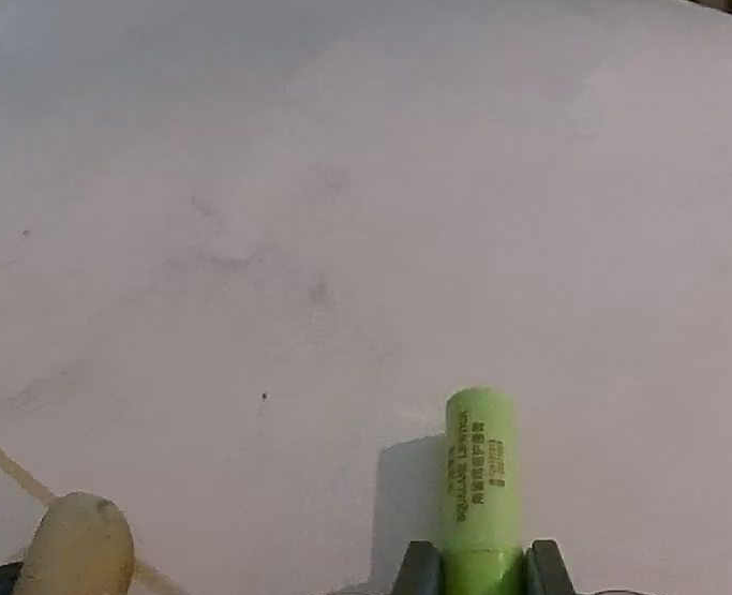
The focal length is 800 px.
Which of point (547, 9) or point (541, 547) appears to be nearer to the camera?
point (541, 547)

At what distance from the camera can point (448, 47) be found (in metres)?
0.306

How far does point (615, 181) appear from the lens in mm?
245

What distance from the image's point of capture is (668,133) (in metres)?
0.258

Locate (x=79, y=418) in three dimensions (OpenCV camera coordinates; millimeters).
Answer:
(-80, 32, 211)

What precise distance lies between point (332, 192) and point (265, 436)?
0.090m

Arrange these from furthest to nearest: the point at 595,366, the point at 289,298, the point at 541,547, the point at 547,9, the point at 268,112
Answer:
the point at 547,9, the point at 268,112, the point at 289,298, the point at 595,366, the point at 541,547

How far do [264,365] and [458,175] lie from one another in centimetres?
9.0

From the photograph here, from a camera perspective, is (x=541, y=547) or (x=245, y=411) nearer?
(x=541, y=547)

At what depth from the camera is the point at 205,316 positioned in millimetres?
229

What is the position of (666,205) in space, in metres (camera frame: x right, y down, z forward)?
(0.092, -0.030, 0.235)

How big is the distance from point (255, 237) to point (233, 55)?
11.5 centimetres

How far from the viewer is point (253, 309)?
228 millimetres

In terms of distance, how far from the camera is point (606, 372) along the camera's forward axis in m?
0.198

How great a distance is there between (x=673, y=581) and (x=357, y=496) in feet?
0.248

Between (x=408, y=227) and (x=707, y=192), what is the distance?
9.5cm

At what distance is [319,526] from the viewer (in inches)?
7.14

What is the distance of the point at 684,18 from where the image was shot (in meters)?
0.307

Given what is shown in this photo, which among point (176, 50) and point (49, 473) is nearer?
point (49, 473)

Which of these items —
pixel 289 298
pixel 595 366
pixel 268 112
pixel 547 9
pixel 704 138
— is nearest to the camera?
pixel 595 366

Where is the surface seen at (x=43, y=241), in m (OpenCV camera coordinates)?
(-0.112, -0.021, 0.263)

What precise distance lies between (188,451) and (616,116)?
180 millimetres

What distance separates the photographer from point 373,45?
1.027 feet
